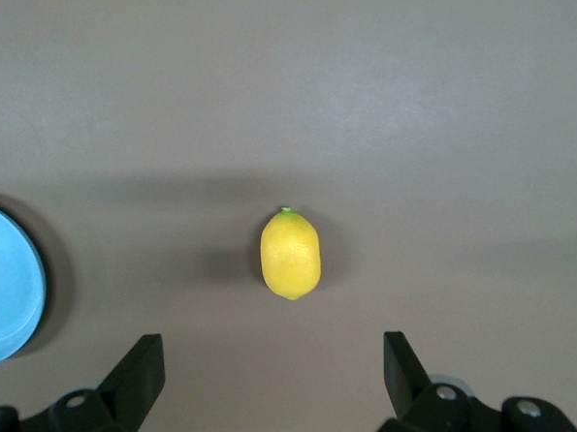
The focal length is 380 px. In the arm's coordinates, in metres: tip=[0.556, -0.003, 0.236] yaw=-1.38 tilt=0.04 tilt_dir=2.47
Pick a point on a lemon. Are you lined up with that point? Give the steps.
Lemon: at (289, 242)
Spot straight below the gripper: (291, 237)
Offset right in the picture ≈ -0.003 m
Offset up in the picture ≈ -0.005 m
Picture right, in the arm's axes = (cos(yaw), sin(yaw)) = (cos(-1.38), sin(-1.38)) = (0.190, -0.982)
Picture up, in the arm's axes = (-sin(yaw), cos(yaw)) = (0.982, 0.190)
Move = offset right × picture right + offset up × picture up = -0.003 × (0.190, -0.982) + (-0.005) × (0.982, 0.190) = (-0.005, 0.002) m
Goal = tip + move = (0.556, -0.003) + (-0.005, 0.002) = (0.551, -0.001) m
Distance to move = √((-0.005)² + 0.002²) = 0.005 m
Lined up (within 0.02 m)? 0.005 < 0.02, so yes
